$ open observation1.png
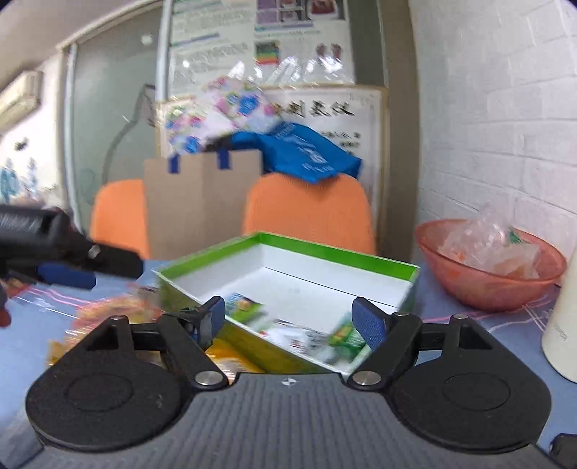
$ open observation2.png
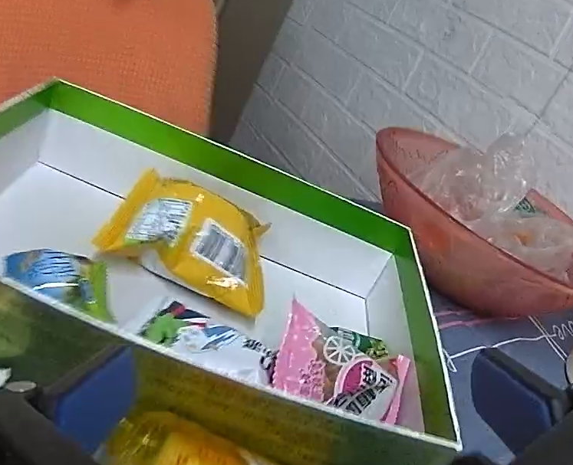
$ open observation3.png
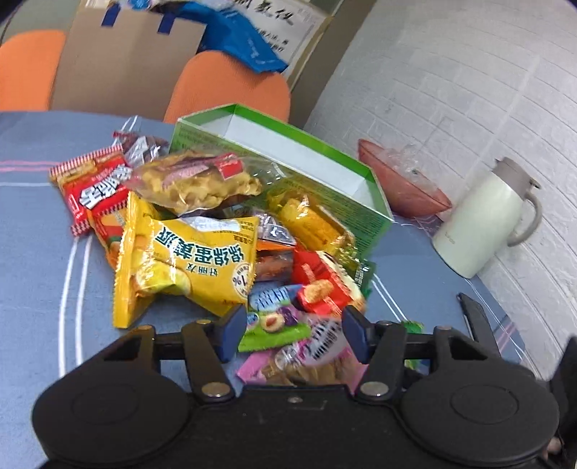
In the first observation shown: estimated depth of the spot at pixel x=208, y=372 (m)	0.058
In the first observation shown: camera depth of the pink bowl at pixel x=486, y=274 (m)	0.235
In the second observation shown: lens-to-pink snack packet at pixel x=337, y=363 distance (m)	0.253
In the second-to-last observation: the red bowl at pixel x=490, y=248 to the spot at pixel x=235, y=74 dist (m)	0.819
